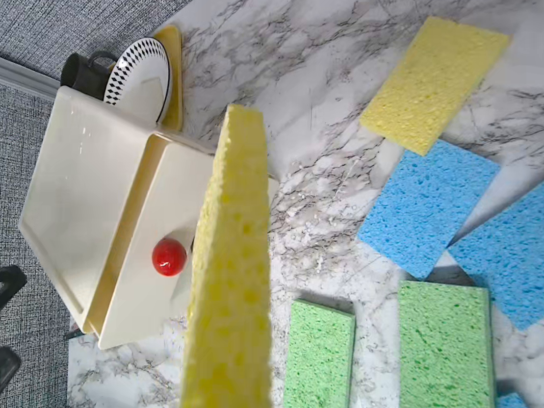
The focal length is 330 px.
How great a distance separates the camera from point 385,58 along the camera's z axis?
408 mm

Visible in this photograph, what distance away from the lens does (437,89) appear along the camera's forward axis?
1.178 ft

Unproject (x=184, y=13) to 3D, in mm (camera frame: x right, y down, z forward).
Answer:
(-169, -340, 601)

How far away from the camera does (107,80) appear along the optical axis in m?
0.644

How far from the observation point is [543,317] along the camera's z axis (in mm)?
310

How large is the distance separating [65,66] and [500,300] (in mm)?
778

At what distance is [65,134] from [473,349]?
44.2cm

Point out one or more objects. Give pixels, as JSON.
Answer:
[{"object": "yellow sticky note", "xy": [228, 290]}]

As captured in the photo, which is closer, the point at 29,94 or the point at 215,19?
the point at 215,19

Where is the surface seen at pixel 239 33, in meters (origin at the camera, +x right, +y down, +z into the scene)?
(-0.056, -0.258, 0.525)

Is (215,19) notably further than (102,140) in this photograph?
Yes

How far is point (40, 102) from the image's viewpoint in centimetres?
76.7

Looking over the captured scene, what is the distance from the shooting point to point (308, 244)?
0.428 metres

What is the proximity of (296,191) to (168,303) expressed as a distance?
8.30 inches

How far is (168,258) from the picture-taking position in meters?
0.292

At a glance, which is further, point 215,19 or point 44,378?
point 44,378

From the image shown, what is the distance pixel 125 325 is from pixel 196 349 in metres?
0.263

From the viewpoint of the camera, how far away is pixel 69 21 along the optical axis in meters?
0.606
